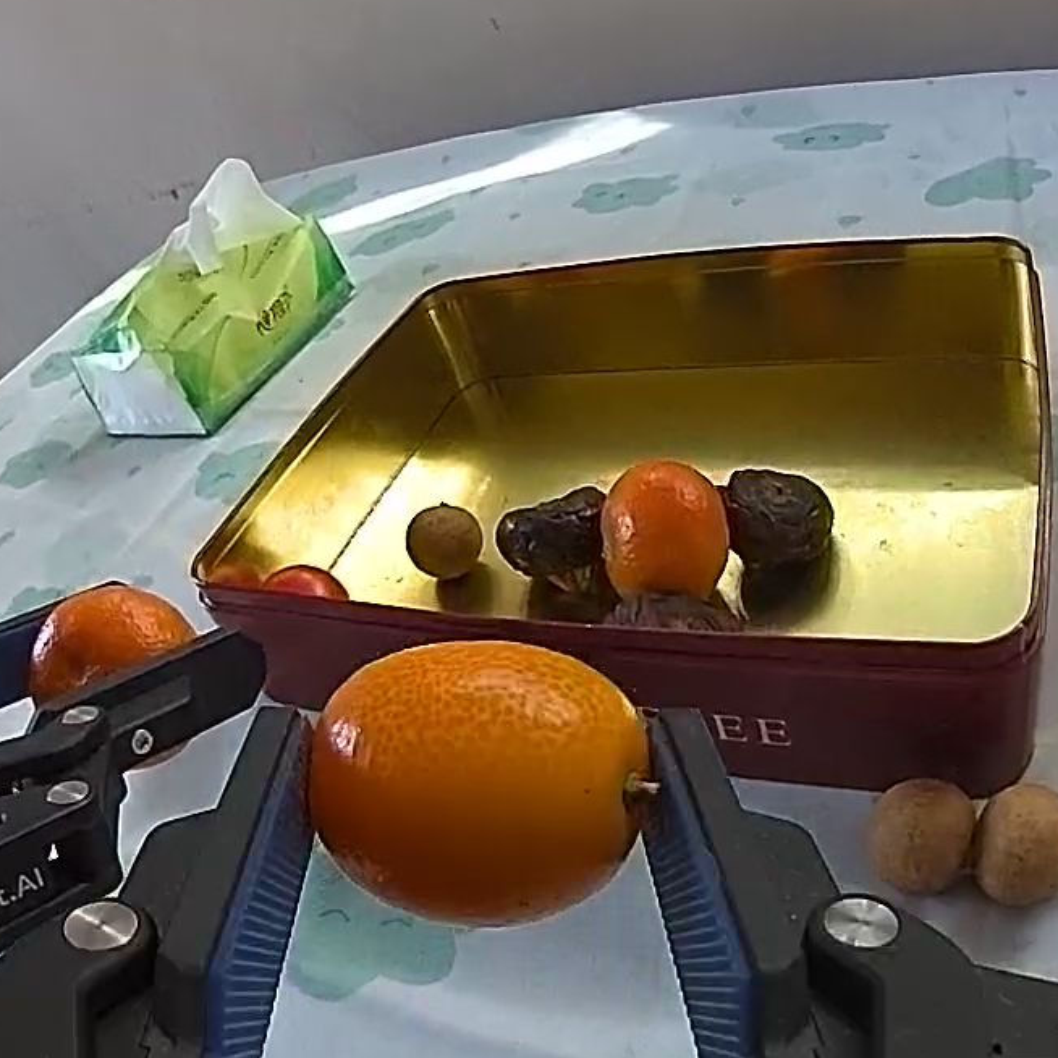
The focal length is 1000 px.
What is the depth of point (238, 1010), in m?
0.076
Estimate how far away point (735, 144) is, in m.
0.549
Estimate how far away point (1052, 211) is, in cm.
37.9
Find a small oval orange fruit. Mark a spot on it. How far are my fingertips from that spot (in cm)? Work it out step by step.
Where the fingertips would meet: at (484, 756), depth ≈ 12.9 cm
Small oval orange fruit: at (476, 778), depth ≈ 10.4 cm
Ahead = object depth - fingertip depth = 10.4 - 12.9 = -2.5 cm
Right of the fingertips ≈ -0.1 cm
Down from the fingertips ≈ -0.5 cm
Distance = √(ahead² + right² + down²) = √((-2.5)² + (-0.1)² + (-0.5)²) = 2.6 cm
